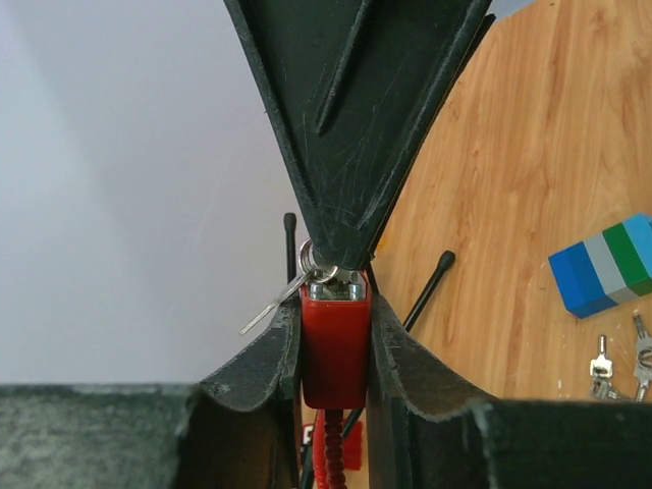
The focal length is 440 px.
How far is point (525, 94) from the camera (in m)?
0.62
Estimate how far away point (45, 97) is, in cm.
63.3
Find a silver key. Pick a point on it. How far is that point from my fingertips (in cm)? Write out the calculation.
Where the fingertips would meet: pixel (340, 300), depth ≈ 14.9 cm
Silver key: pixel (601, 364), depth ≈ 40.9 cm
Forward = object depth − fingertip depth = 40.9 − 14.9 = 26.0 cm
Right of the fingertips ≈ 24.2 cm
Down from the fingertips ≈ 9.1 cm
Distance = √(forward² + right² + down²) = √(26.0² + 24.2² + 9.1²) = 36.7 cm
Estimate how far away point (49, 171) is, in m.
0.63
